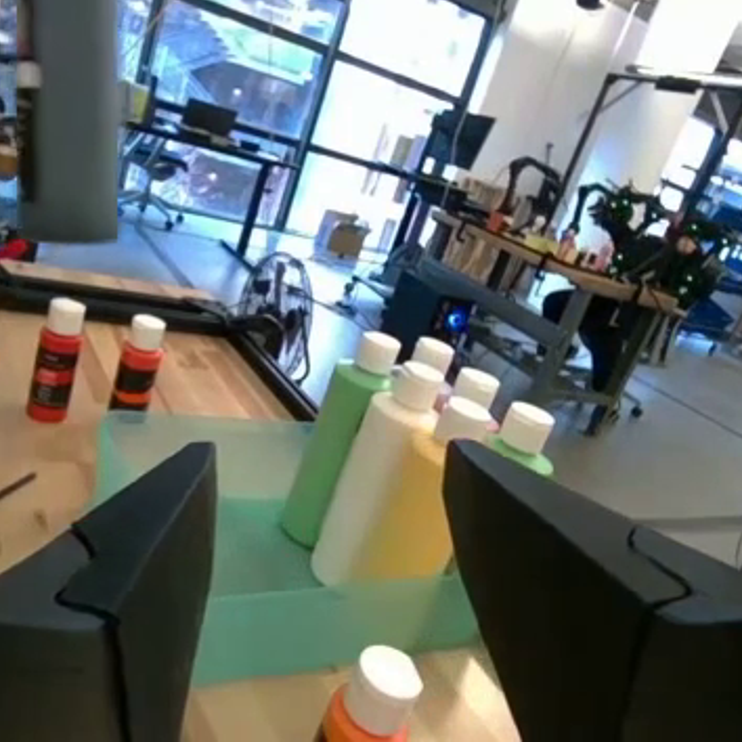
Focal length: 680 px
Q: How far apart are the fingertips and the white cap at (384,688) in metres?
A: About 0.188 m.
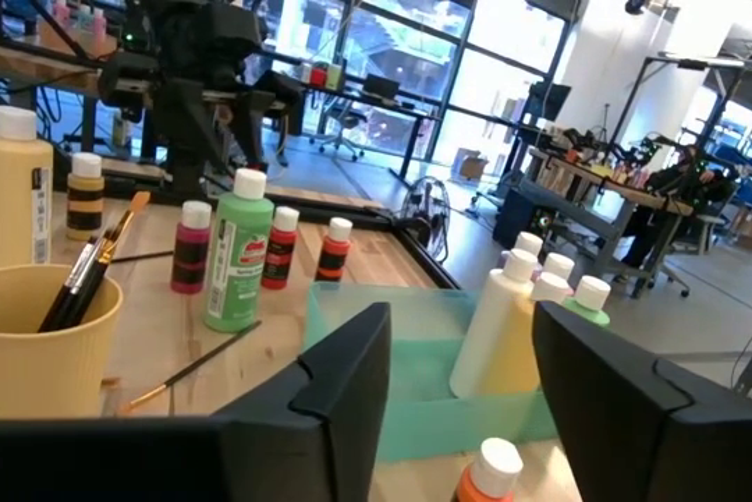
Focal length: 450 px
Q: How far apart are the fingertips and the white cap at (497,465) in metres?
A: About 0.188 m.
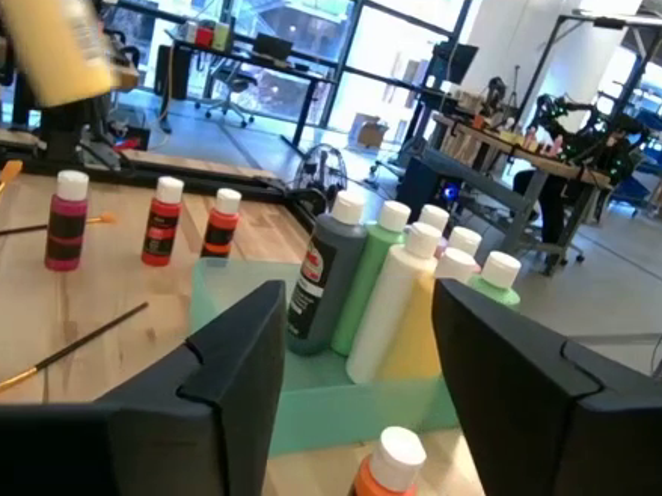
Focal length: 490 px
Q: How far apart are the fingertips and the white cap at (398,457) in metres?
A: About 0.188 m.
